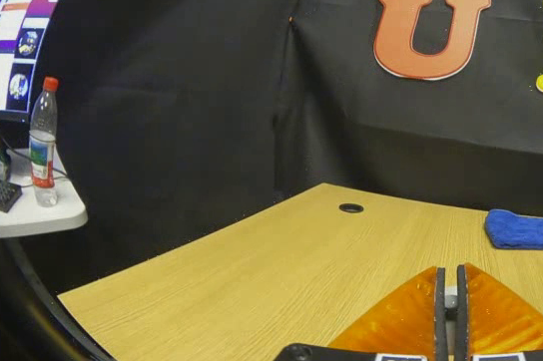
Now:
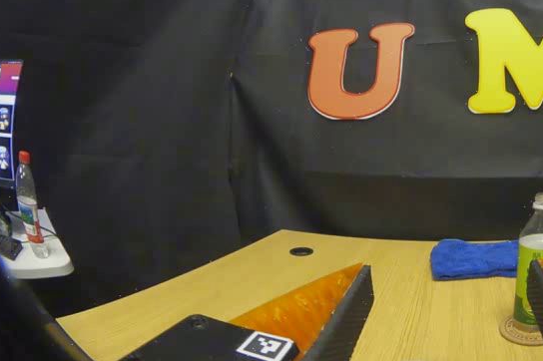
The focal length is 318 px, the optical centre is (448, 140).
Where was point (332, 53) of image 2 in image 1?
[404, 12]
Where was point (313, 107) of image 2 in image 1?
[378, 61]
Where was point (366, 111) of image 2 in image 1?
[434, 73]
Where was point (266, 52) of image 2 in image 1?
[330, 2]
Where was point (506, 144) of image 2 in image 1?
out of view
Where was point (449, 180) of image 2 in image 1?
[507, 153]
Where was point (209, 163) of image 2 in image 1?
[254, 106]
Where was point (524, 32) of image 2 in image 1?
out of view
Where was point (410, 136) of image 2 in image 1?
[476, 104]
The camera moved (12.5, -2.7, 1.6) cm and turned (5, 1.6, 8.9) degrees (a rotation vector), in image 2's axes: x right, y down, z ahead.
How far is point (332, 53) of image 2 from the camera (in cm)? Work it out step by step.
In image 1: (404, 12)
Lens distortion: too large to triangulate
Depth by eye ~ 82.8 cm
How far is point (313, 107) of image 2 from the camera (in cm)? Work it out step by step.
In image 1: (378, 61)
Lens distortion: too large to triangulate
Depth by eye ~ 80.7 cm
